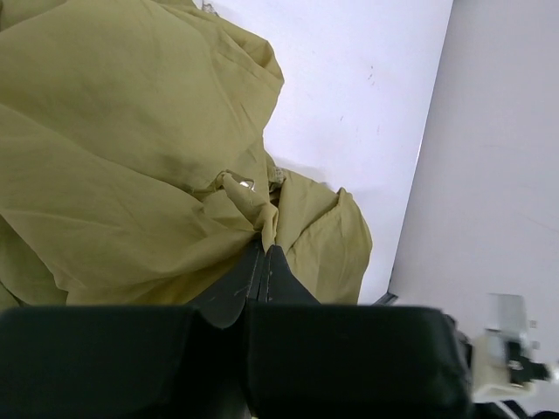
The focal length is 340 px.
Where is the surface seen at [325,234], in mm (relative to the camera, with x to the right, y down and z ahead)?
(45, 21, 337)

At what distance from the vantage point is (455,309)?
76.5 cm

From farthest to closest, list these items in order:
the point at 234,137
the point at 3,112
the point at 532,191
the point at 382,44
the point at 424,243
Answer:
the point at 424,243 → the point at 532,191 → the point at 382,44 → the point at 234,137 → the point at 3,112

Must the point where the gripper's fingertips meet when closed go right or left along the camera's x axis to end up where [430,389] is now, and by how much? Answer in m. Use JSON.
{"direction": "right", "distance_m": 0.019}

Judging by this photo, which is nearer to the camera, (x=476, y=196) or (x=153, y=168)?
(x=153, y=168)

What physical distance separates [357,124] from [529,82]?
1.454ft

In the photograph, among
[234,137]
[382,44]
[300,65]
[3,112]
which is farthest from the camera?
[382,44]

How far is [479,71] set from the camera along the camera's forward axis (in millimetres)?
684

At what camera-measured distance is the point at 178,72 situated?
169mm

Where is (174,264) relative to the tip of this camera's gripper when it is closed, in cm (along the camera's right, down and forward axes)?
(-4.0, 0.6, 0.1)

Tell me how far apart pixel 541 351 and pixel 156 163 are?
826 mm

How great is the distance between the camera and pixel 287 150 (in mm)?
330

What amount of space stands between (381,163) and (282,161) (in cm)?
26.3

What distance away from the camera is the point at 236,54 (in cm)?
19.2

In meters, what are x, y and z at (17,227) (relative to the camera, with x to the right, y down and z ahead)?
(-0.101, 0.006, 0.130)

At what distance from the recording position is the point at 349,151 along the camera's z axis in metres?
0.438

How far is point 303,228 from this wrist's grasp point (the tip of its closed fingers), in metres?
0.169

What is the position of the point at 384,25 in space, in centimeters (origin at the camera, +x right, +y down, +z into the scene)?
(13.3, -23.6, 42.9)

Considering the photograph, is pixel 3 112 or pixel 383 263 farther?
pixel 383 263

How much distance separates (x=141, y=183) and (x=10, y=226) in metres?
0.055

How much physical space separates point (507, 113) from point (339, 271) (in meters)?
0.556

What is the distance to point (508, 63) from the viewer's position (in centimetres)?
65.4

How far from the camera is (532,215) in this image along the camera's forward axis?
65.9 centimetres

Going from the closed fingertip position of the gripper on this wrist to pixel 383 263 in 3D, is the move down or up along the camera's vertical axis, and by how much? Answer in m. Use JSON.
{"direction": "down", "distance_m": 0.083}

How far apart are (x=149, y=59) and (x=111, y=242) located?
0.277 ft

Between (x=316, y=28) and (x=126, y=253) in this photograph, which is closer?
(x=126, y=253)

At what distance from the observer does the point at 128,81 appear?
0.151 meters
